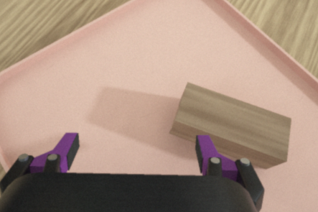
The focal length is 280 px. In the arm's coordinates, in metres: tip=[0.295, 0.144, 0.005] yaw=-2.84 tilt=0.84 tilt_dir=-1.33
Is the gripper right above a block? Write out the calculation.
Block: pixel (232, 126)
Spot straight below the gripper: (135, 153)
Gap right in the picture ~ 0.064 m
Gap up in the picture ~ 0.014 m
Picture right, in the arm's axes = (cos(yaw), sin(yaw)) = (cos(-2.84), sin(-2.84)) = (-0.955, -0.297)
Picture up, in the arm's axes = (-sin(yaw), cos(yaw)) = (0.297, -0.955)
Move = gap right * picture right + gap up * picture up = 0.064 * (-0.955, -0.297) + 0.014 * (0.297, -0.955) = (-0.057, -0.032) m
Target = tip + move = (0.295, 0.144) + (-0.057, -0.032) = (0.238, 0.112) m
Distance to move = sqrt((-0.057)**2 + (-0.032)**2) = 0.065 m
Lined up (within 0.02 m)? 0.065 >= 0.02, so no
